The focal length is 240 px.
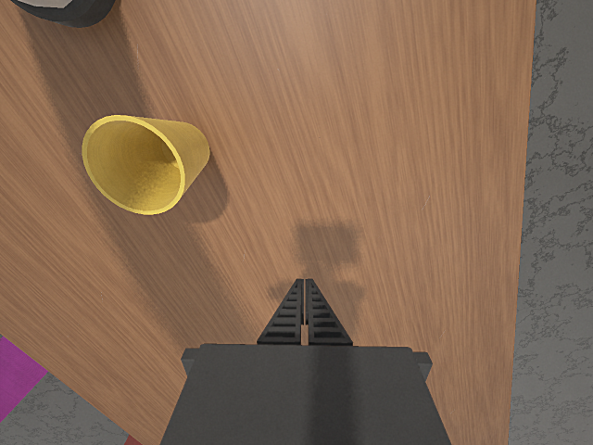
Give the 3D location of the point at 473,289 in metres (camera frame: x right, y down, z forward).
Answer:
(0.220, 0.084, 0.304)

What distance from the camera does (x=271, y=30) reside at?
0.192 m

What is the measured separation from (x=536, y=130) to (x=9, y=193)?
137.1 centimetres

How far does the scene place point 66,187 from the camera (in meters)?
0.255

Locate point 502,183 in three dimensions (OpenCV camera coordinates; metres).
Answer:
(0.205, -0.039, 0.242)

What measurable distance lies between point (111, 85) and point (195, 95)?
0.239 ft

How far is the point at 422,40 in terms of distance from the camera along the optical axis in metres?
0.192

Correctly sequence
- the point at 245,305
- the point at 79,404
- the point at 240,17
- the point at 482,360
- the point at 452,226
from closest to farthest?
1. the point at 240,17
2. the point at 452,226
3. the point at 245,305
4. the point at 482,360
5. the point at 79,404

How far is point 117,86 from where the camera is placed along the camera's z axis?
0.695 feet

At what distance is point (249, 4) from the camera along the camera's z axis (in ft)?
0.607

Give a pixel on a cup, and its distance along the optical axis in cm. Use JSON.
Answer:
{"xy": [144, 160], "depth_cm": 20.9}

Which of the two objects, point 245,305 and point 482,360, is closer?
point 245,305

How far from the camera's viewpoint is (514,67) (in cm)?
19.9

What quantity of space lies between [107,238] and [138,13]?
22.5 cm

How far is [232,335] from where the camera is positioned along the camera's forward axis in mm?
352

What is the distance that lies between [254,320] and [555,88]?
3.983 ft

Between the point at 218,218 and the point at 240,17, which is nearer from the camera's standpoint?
the point at 240,17

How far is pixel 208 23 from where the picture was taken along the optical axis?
191 mm
